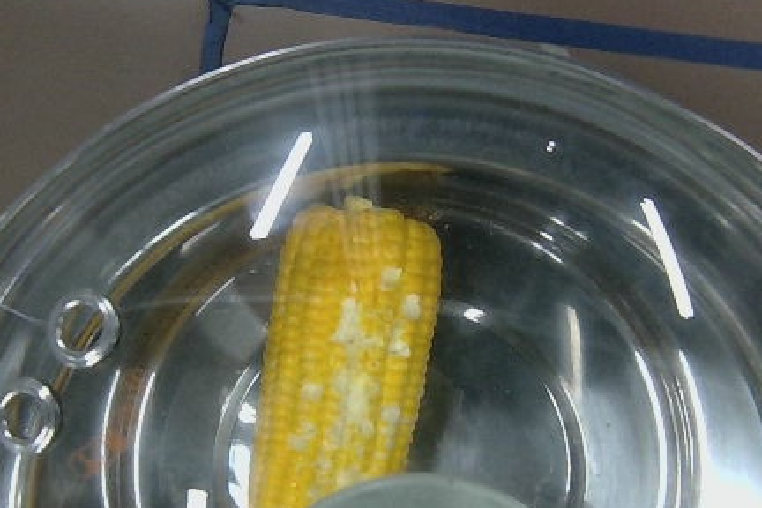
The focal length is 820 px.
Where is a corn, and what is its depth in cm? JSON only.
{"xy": [344, 376], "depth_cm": 23.7}
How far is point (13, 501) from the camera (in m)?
0.208
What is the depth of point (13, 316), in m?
0.197
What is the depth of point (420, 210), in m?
0.231
